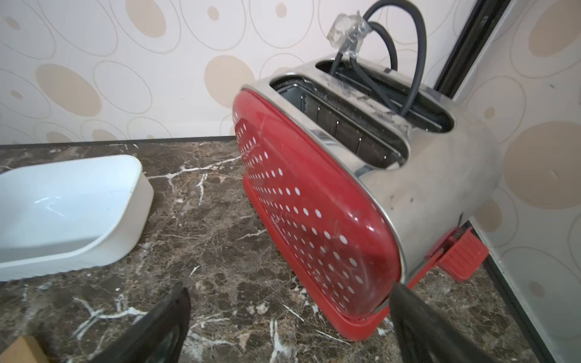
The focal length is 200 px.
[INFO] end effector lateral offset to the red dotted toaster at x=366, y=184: right by 0.05 metres
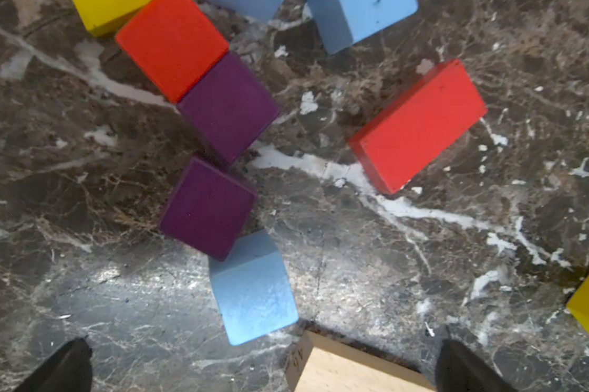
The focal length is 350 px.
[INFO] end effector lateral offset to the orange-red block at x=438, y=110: right by 0.08 metres
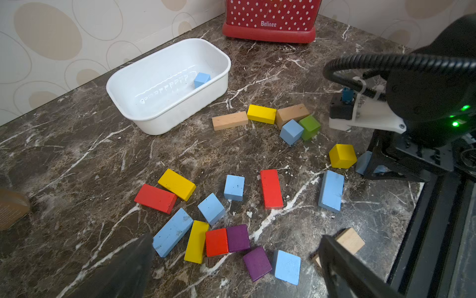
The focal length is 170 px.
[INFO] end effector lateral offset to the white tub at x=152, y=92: left by 0.21 metres
